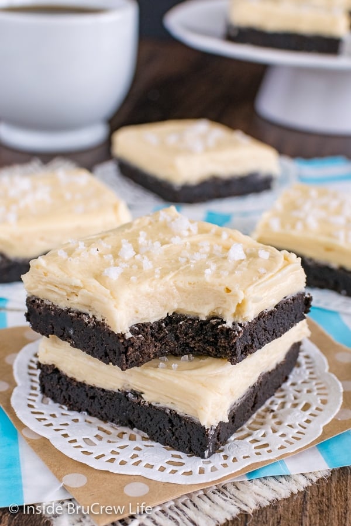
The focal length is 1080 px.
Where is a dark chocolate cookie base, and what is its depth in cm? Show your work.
Pixel: (167, 332)
Edges: (33, 329), (302, 318)
Size in the image = sqrt((302 - 33)**2 + (329 - 318)**2) = 269 px
Actual size ~ 8.2 cm
Depth = focal length * actual size / size in the image = 1080 * 8.2 / 269 = 32.9 cm
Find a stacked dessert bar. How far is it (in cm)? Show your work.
Pixel: (168, 326)
Edges: (30, 321), (308, 333)
Size in the image = sqrt((308 - 30)**2 + (333 - 321)**2) = 278 px
Actual size ~ 8.5 cm
Depth = focal length * actual size / size in the image = 1080 * 8.5 / 278 = 33.0 cm
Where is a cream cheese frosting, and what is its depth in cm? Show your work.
Pixel: (165, 272)
Edges: (22, 277), (303, 272)
Size in the image = sqrt((303 - 22)**2 + (277 - 272)**2) = 281 px
Actual size ~ 8.6 cm
Depth = focal length * actual size / size in the image = 1080 * 8.6 / 281 = 33.1 cm
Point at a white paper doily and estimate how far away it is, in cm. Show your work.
Pixel: (170, 464)
Edges: (25, 424), (331, 417)
Size in the image = sqrt((331 - 25)**2 + (424 - 417)**2) = 306 px
Actual size ~ 9.4 cm
Depth = focal length * actual size / size in the image = 1080 * 9.4 / 306 = 33.2 cm
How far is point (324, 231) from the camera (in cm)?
43.1
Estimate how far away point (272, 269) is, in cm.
33.5
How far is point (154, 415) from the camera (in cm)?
32.9
